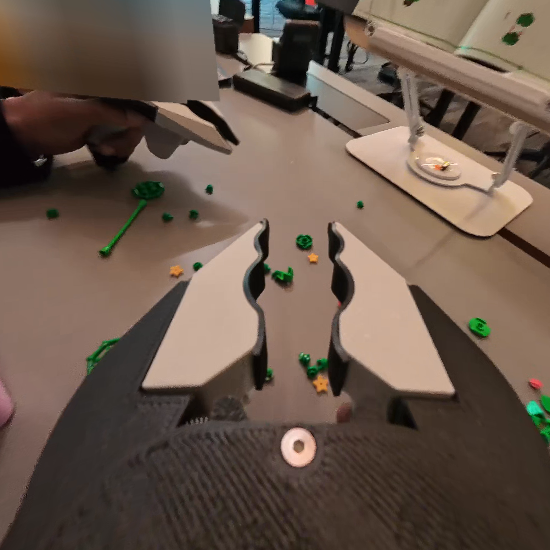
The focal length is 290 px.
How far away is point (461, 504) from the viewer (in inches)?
1.75

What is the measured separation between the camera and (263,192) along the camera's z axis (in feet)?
1.027

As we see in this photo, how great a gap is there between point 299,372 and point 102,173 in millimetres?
285

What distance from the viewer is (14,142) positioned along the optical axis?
0.259 m

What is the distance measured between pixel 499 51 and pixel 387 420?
0.973 feet

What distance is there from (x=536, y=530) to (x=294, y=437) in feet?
0.123

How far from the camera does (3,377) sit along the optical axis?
18.9 centimetres

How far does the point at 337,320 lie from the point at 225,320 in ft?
0.102

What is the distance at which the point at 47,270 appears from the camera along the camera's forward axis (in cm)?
23.4

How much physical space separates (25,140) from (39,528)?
1.043ft

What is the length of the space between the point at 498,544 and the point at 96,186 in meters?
0.354

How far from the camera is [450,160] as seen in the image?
1.219 feet

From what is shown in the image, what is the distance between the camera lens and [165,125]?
0.234m

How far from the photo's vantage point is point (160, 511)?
0.048m

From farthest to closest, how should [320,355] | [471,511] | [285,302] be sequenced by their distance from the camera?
[285,302] > [320,355] > [471,511]

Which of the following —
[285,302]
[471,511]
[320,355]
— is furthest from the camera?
[285,302]

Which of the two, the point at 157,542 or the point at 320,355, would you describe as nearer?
the point at 157,542

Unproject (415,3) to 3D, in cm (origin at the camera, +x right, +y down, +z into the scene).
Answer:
(13.8, -26.6, 24.4)

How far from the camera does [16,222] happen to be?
261 millimetres

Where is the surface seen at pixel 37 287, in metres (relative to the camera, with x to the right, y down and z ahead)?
(-0.169, 0.007, 0.225)

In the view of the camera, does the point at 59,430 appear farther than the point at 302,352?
No

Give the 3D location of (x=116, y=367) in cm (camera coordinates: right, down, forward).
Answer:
(-3.6, 2.1, 7.3)
